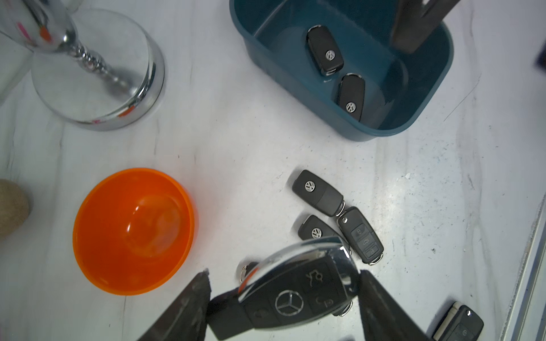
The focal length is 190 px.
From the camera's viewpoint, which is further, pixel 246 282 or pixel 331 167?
pixel 331 167

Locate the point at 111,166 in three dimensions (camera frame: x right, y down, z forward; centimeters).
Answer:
(-21.3, -0.5, 24.1)

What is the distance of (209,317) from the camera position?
8.6 cm

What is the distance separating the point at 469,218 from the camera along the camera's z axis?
10.20 inches

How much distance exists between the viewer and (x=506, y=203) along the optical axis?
0.868ft

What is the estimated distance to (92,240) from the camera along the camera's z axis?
18.4 centimetres

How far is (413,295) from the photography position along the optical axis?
24.3cm

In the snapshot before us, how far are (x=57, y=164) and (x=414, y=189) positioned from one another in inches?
18.18

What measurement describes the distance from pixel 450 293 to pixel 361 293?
10.16 inches

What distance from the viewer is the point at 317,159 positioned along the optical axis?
0.257 metres

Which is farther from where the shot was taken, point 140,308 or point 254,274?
point 140,308

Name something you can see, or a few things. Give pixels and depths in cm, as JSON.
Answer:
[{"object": "box", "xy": [369, 130], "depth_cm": 19.9}, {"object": "orange bowl", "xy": [133, 230], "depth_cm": 21.5}, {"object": "chrome-and-black car key", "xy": [298, 295], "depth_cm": 8.2}]

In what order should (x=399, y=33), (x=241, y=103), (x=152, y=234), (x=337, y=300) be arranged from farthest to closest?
(x=241, y=103), (x=152, y=234), (x=399, y=33), (x=337, y=300)

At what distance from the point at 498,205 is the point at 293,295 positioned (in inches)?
13.69

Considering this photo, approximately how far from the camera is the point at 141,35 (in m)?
0.244

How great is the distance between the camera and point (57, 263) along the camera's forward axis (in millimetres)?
225

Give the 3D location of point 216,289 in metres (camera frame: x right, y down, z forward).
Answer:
(-0.078, 0.135, 0.231)

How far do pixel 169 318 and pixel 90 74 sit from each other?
29.9cm
